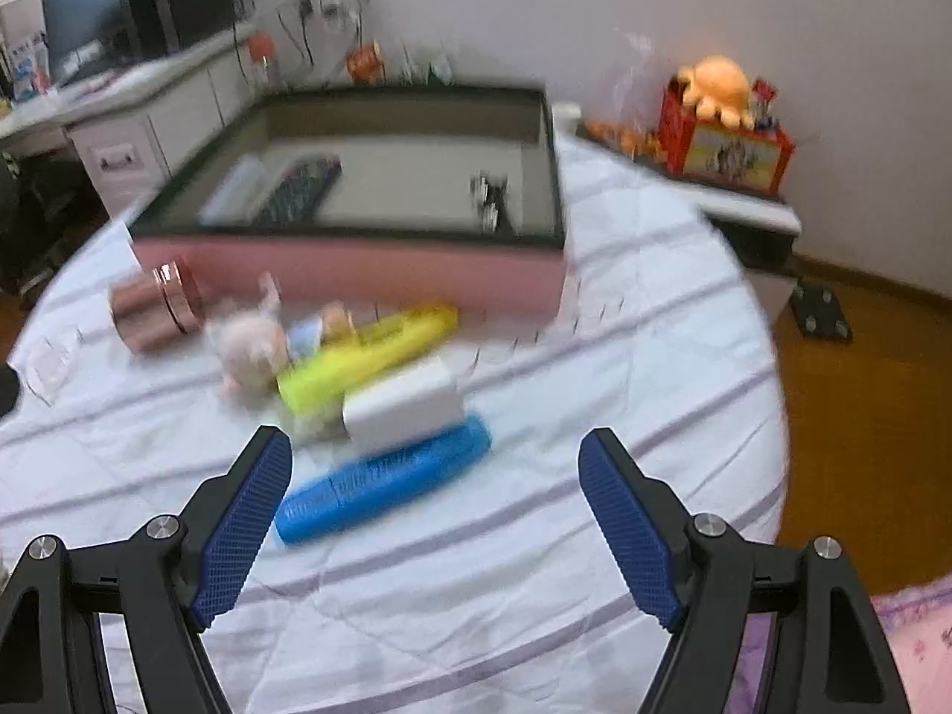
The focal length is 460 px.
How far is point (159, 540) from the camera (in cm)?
6.6
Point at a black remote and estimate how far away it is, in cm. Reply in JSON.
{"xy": [298, 196], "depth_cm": 32.5}
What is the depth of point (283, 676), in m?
0.131
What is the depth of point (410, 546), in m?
0.172
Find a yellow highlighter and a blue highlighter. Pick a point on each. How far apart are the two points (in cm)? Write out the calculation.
Yellow highlighter: pixel (339, 368), depth ~ 21.1 cm
Blue highlighter: pixel (372, 486), depth ~ 18.1 cm
Offset in the image plane ~ 5.0 cm
Depth offset = 21.1 - 18.1 = 3.0 cm
Straight-line distance = sqrt(offset in the image plane**2 + depth offset**2) = sqrt(5.0**2 + 3.0**2) = 5.8 cm
